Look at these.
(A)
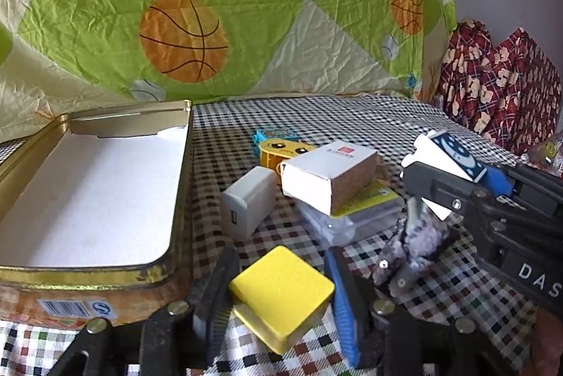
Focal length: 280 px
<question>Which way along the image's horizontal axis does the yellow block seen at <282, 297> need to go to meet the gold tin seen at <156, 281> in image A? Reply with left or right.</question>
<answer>left</answer>
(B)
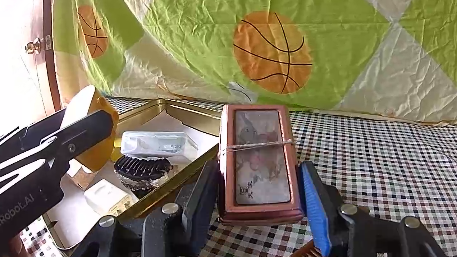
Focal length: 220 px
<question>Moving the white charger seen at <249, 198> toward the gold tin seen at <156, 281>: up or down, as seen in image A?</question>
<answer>down</answer>
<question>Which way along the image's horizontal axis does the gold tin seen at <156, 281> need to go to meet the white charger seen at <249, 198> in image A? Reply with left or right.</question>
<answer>right</answer>
